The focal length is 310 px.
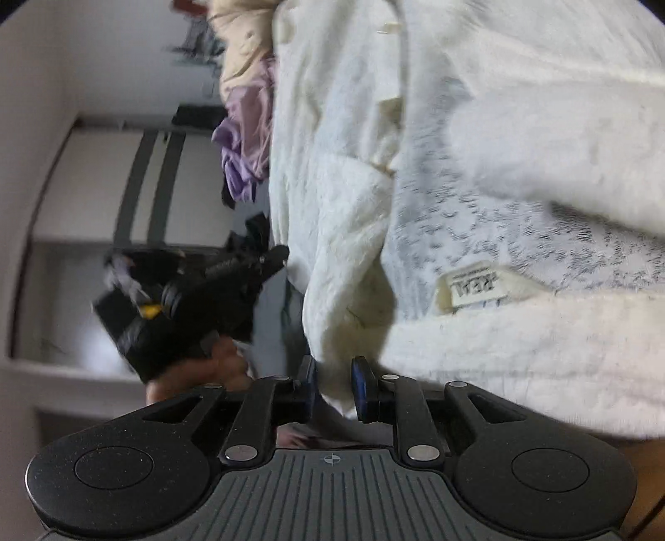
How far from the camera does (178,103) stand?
201.9cm

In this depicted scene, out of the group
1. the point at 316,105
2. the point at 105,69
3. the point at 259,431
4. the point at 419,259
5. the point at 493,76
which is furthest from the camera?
the point at 105,69

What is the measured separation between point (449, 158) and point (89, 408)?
2382mm

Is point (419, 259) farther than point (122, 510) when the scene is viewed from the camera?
Yes

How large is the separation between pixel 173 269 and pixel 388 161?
6.599 feet

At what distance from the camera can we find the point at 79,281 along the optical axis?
1.71m

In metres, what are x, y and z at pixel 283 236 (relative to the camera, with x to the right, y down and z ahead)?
(-0.047, -0.051, 0.309)

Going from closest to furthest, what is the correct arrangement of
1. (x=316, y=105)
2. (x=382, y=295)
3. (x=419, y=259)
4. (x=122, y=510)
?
(x=122, y=510) → (x=419, y=259) → (x=382, y=295) → (x=316, y=105)

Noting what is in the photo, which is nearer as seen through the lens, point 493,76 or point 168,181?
point 493,76

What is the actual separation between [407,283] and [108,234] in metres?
2.15

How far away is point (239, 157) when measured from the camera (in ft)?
1.59

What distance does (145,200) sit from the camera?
1.82m

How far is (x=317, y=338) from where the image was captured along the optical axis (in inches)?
6.47

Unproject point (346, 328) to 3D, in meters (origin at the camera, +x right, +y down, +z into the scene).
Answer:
(0.009, 0.022, 0.168)

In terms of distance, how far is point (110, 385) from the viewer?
1.52 meters

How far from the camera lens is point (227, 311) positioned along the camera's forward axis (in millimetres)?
283

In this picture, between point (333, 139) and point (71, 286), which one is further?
point (71, 286)

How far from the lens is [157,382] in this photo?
0.761 feet

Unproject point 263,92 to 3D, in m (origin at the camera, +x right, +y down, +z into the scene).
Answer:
(-0.117, -0.342, 0.460)

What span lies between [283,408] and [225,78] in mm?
888

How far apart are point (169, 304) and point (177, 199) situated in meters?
2.01

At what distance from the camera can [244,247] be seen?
0.48 m

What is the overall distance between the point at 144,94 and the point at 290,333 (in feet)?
8.62
